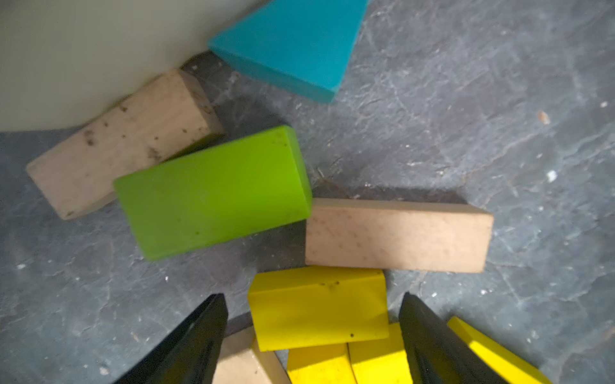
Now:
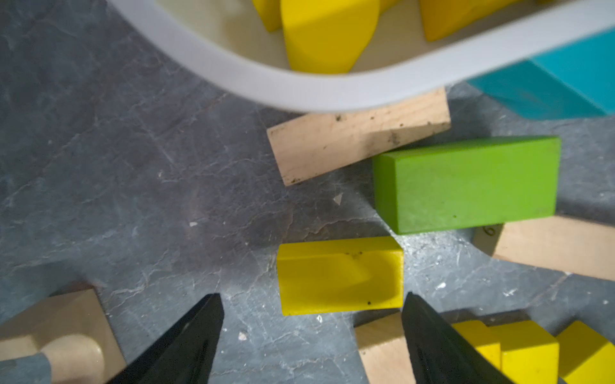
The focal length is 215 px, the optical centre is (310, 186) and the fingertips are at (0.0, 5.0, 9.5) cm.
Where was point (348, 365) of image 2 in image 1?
out of view
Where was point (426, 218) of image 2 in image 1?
[168, 240]
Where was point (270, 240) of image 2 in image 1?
[99, 272]
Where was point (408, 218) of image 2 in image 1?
[151, 243]
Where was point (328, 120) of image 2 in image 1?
[81, 146]
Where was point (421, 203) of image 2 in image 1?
[157, 225]
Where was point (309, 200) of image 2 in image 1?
[124, 227]
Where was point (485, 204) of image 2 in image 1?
[227, 214]
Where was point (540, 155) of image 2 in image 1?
[268, 148]
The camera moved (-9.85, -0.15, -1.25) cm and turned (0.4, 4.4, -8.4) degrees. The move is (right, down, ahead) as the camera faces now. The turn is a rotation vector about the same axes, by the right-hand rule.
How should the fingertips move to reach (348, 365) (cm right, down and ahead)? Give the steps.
Same point in image 1: out of view, so can't triangulate
Depth ≈ 12.7 cm
Right of the camera ≈ 2.2 cm
Down from the camera ≈ 9.9 cm
From the fingertips = (right, down, depth) - fingertips = (2.2, 9.9, 12.7) - (0.0, 5.0, 9.5) = (2.2, 4.9, 3.2) cm
Is that point where the fingertips would close? no
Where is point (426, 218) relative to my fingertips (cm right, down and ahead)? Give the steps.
Same point in image 1: (168, 240)
Lens distortion: small
Corrected for the turn = (168, 240) rotated by (-0.4, -4.4, 8.4) degrees = (136, 221)
Disparity in x = 136 - 426 = -290 px
Pixels from centre = 136 - 310 = -174 px
Depth = (focal length × move right - pixels from centre × move ahead) / disparity = (215 × (-9.85) - (-174) × (-1.25)) / (-290) = (-2117.75 - 217.5) / (-290) = -2335.25 / (-290) = 8.1 cm
Right of the camera = (x - centre x) × depth / focal length = (426 - 310) × 8.1 / 215 = 4.4 cm
Down from the camera = (y - centre y) × depth / focal length = (218 - 186) × 8.1 / 215 = 1.2 cm
From the fingertips = (right, down, depth) - fingertips = (4.4, 1.2, 8.1) - (0.0, 5.0, 9.5) = (4.4, -3.8, -1.4) cm
Is that point where the fingertips would close? no
